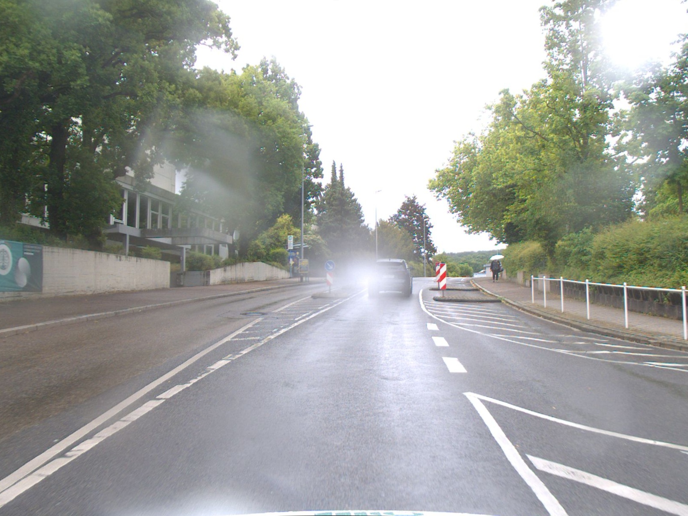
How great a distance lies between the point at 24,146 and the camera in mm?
22771

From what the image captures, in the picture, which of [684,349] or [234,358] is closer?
[234,358]

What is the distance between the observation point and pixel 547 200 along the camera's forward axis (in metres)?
28.4

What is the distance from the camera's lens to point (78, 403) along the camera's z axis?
721 cm

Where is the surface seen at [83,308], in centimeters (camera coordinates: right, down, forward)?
(-711, 132, 1883)

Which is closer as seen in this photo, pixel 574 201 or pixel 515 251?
pixel 574 201

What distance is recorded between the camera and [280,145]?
4307 cm

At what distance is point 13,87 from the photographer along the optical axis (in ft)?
56.6

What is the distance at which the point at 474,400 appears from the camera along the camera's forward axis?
7.85 meters

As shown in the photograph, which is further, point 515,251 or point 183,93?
point 515,251

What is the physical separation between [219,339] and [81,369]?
13.9 ft

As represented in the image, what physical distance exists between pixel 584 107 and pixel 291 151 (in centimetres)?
1926

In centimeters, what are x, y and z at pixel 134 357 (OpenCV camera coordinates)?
(-319, 145, 1054)

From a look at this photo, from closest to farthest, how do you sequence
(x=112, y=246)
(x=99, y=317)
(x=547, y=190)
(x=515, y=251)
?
(x=99, y=317), (x=547, y=190), (x=112, y=246), (x=515, y=251)

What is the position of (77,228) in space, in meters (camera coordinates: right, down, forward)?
(-9.82, -1.05, 25.40)

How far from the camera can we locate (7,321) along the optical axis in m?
14.8

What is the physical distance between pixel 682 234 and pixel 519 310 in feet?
20.7

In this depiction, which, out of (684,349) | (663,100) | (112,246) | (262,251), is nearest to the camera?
(684,349)

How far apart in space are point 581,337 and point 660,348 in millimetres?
1800

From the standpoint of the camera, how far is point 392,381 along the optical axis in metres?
9.13

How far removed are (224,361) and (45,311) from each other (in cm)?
918

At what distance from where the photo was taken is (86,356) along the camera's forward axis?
1056cm

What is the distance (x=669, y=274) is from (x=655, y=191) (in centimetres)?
481
